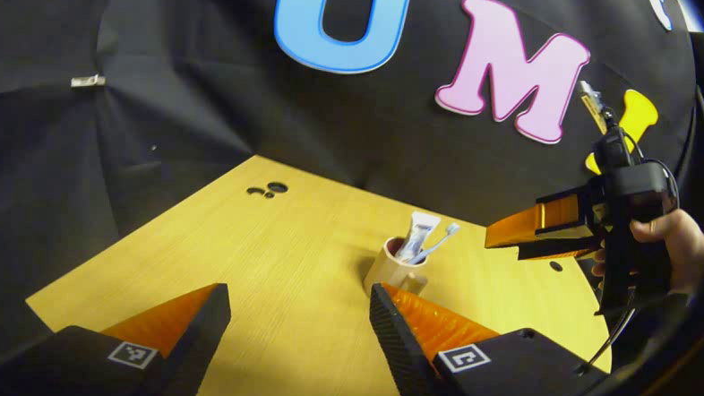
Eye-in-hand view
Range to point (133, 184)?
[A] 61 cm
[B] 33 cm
A

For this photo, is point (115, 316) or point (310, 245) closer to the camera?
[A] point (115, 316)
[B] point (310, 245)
A

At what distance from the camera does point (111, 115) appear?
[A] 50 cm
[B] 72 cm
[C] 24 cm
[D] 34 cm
A

